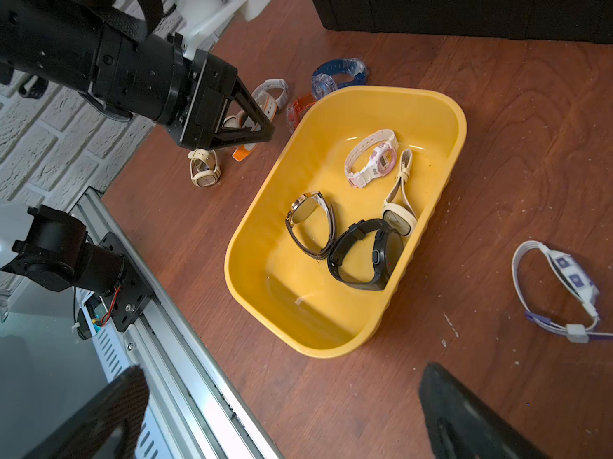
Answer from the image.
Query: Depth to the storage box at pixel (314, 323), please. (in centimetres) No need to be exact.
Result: 28cm
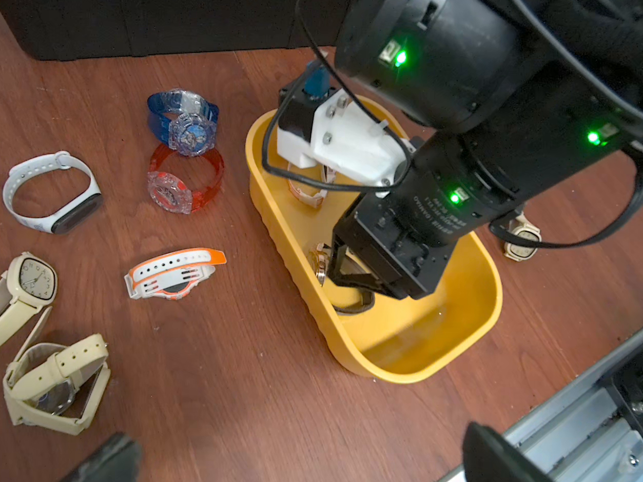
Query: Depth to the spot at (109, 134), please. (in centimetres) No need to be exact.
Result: 32cm
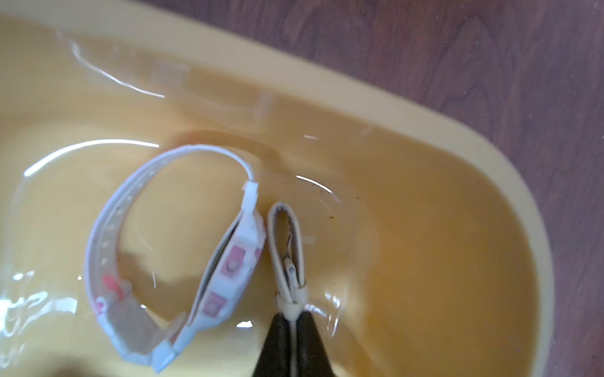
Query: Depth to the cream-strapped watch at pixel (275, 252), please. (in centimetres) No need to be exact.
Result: 10cm
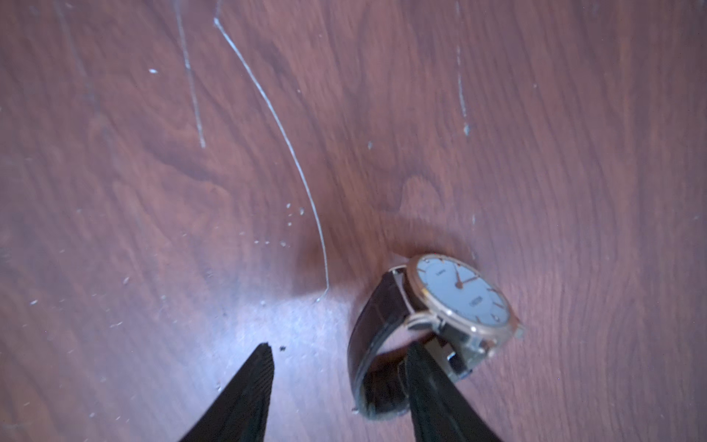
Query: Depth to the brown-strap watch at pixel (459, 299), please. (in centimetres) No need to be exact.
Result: 9cm
